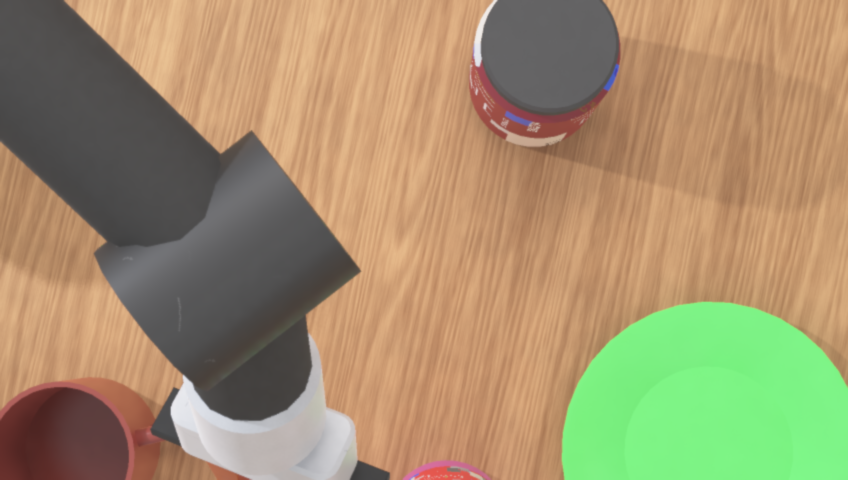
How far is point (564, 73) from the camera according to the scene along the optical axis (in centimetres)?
78.7

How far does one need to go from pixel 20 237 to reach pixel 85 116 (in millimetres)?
542

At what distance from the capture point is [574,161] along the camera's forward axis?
0.913m

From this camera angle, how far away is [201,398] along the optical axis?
480mm

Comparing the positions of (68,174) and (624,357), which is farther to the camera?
(624,357)

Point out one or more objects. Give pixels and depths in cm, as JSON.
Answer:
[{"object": "mug", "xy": [78, 433], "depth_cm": 89.9}]

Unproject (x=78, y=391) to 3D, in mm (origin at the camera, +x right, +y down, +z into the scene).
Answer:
(-213, 93, 901)

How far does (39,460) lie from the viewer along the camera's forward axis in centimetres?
89.8

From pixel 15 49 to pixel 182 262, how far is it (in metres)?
0.072

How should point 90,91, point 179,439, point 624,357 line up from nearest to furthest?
point 90,91 < point 179,439 < point 624,357

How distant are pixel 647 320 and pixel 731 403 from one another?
0.244ft

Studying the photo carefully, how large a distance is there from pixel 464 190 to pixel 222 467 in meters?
0.399

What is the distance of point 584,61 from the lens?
2.585 feet

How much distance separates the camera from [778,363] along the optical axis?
35.22 inches

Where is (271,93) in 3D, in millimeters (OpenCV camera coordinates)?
(-95, -92, 916)

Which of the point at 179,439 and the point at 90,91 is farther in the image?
the point at 179,439

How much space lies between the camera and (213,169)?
1.349ft

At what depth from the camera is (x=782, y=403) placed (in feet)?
2.949
